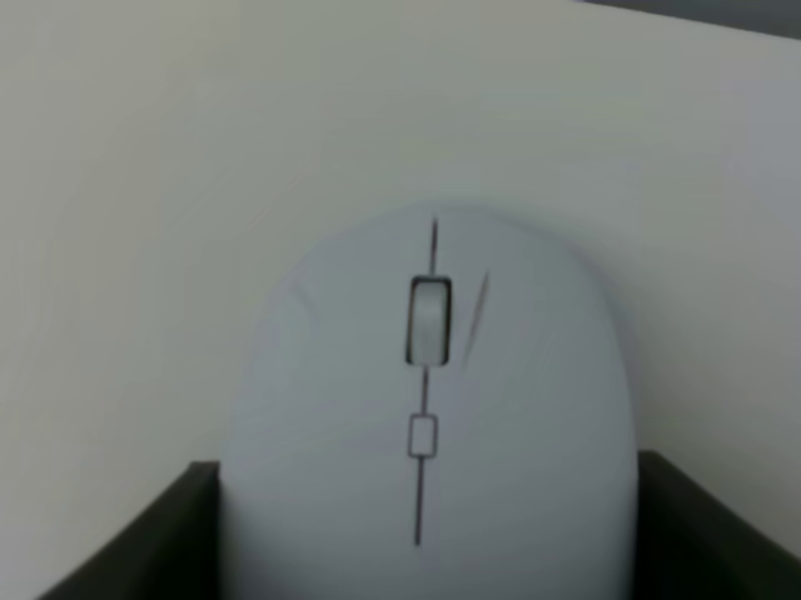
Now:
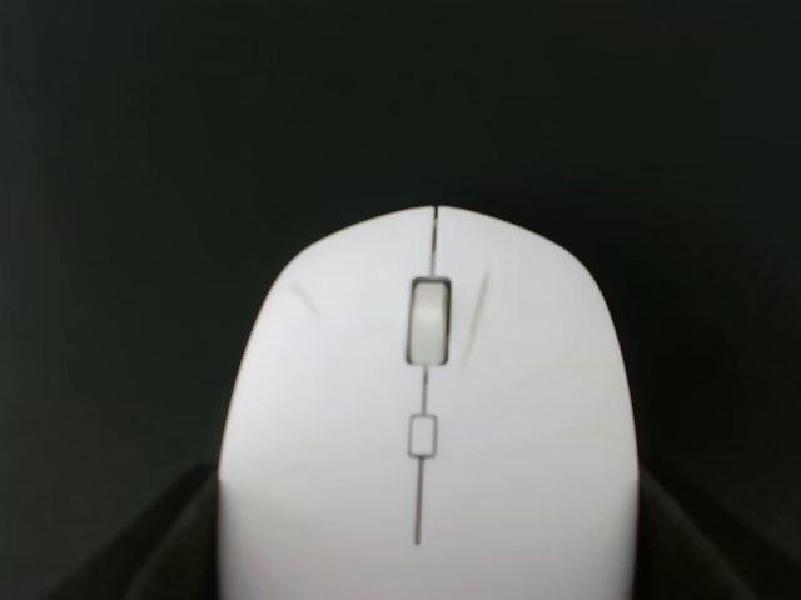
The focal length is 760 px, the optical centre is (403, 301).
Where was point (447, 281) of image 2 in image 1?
moved
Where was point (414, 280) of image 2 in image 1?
moved
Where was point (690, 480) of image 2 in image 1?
on the gripper
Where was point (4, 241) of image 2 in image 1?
out of view
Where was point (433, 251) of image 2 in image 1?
moved
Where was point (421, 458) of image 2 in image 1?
moved
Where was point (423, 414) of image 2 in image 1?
moved
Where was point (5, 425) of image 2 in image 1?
out of view
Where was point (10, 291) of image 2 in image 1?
out of view
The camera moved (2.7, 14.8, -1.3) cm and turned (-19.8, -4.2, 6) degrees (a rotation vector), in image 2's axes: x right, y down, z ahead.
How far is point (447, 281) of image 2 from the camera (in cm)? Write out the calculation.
In image 1: it moved, so can't triangulate
Depth ≈ 12.6 cm
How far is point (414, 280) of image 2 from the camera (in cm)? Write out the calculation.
In image 1: it moved, so can't triangulate
Depth ≈ 12.7 cm
